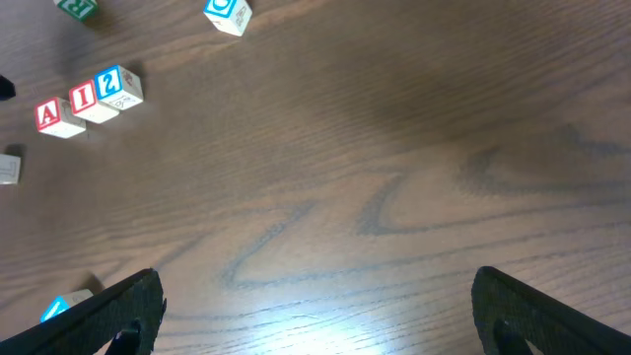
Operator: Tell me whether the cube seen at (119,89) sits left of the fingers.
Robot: yes
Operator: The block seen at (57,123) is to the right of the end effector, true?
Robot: no
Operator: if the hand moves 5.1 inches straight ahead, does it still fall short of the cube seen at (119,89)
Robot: yes
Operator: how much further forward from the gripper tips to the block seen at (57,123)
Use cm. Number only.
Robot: 23.9
